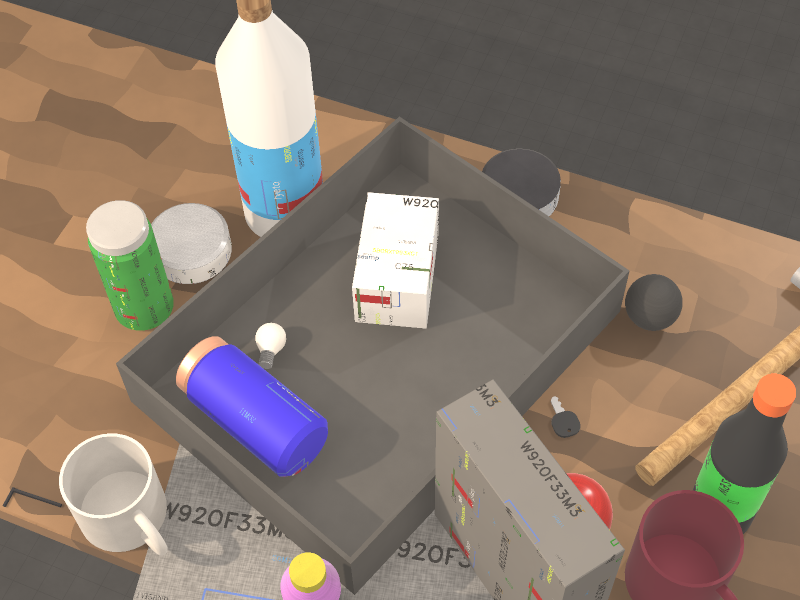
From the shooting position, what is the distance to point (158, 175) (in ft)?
4.715

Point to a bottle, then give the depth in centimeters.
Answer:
(749, 450), 106.5 centimeters

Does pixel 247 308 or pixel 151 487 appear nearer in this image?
pixel 151 487

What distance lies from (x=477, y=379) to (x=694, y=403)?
0.213 meters

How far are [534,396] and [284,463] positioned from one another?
0.253 m

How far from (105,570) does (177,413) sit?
0.769m

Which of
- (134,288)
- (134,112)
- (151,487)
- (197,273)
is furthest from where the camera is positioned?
(134,112)

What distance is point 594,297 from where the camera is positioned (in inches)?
52.63

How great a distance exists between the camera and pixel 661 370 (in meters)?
1.294

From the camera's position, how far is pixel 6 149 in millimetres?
1461

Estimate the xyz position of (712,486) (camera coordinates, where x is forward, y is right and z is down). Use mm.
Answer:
(1131, 271, 162)

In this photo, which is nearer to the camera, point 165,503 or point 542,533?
point 542,533

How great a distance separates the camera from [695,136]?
2.287 m

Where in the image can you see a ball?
[653,302]

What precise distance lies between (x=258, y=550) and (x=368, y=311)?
0.263 metres

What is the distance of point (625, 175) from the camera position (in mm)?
2243

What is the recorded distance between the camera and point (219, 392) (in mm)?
1212

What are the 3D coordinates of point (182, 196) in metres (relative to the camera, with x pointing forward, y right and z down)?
(1.421, -0.237, -0.113)

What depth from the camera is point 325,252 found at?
1.373 meters
